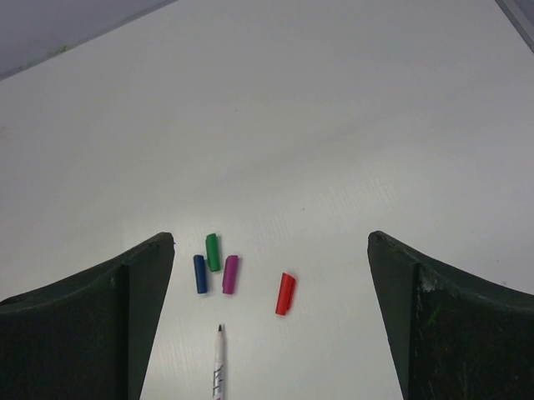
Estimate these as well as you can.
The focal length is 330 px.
- After a left-right flip of the image, is the dark blue cap at column 201, row 277 to the left or right of the red cap at column 288, row 282?
- Right.
- In a left-right flipped copy of this image, is the dark blue cap at column 201, row 277 to the right or left of the gripper?
- Right.
